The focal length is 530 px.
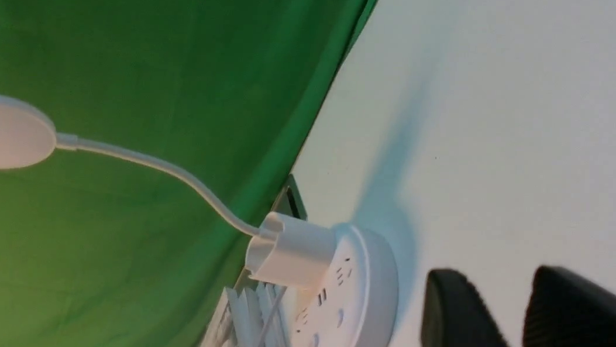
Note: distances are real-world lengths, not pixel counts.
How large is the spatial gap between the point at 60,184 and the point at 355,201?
38.2 cm

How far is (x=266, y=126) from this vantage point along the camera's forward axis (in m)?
0.66

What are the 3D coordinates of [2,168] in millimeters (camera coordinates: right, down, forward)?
(-230, -4, 394)

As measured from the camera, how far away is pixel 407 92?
48.9 cm

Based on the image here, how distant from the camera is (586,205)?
11.29 inches

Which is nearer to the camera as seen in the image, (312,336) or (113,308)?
(312,336)

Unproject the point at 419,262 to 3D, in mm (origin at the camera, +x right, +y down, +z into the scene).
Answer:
(83, 66, 401)

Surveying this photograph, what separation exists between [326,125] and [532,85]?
31.7cm

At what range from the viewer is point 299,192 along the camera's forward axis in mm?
656

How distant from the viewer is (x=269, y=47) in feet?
2.01

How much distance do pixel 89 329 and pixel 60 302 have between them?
0.210ft

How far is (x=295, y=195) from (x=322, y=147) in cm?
7.7

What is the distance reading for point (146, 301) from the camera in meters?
0.77

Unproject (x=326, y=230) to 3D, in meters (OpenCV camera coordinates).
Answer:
(0.016, 0.051, 0.468)

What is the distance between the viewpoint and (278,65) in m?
0.62

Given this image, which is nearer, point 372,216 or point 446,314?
point 446,314

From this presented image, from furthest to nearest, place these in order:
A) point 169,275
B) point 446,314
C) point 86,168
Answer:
point 169,275
point 86,168
point 446,314

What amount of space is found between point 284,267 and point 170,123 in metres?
0.27

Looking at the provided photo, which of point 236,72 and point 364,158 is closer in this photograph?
point 364,158

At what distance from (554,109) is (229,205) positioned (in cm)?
47.1

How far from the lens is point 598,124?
294mm

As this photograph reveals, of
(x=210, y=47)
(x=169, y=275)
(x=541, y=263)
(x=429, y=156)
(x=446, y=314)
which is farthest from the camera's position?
(x=169, y=275)

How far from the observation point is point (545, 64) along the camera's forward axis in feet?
1.12
